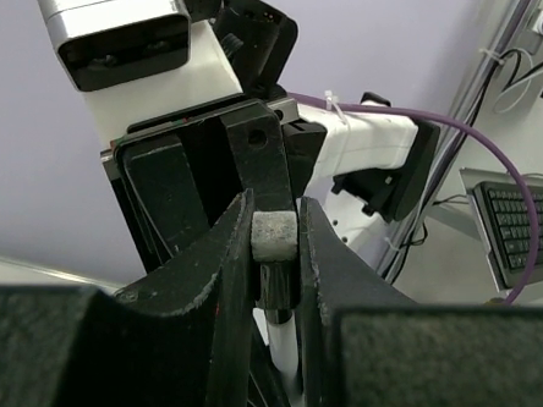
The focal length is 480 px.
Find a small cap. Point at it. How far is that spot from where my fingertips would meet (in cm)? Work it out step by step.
Where the fingertips would meet: at (281, 206), depth ≈ 14.9 cm
Small cap: at (274, 236), depth ≈ 12.1 cm
Ahead = object depth - fingertip depth = 12.1 - 14.9 = -2.8 cm
Right of the fingertips ≈ -0.1 cm
Down from the fingertips ≈ 0.4 cm
Distance = sqrt(ahead^2 + right^2 + down^2) = sqrt((-2.8)^2 + (-0.1)^2 + 0.4^2) = 2.8 cm
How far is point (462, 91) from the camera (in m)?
0.780
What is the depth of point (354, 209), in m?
0.535
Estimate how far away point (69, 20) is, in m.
0.141
